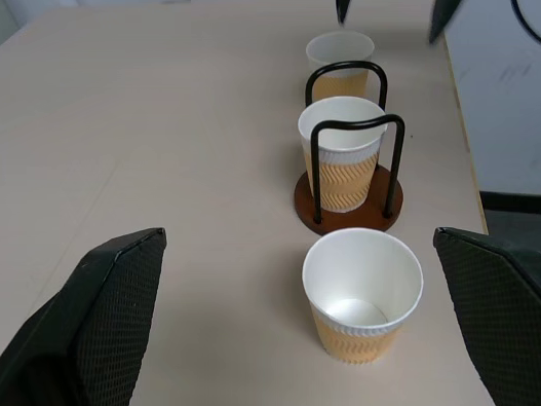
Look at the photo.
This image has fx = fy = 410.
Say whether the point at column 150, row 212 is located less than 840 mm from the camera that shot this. Yes.
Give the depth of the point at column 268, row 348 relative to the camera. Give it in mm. Its depth is about 306 mm.
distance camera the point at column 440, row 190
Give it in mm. Approximately 393 mm.
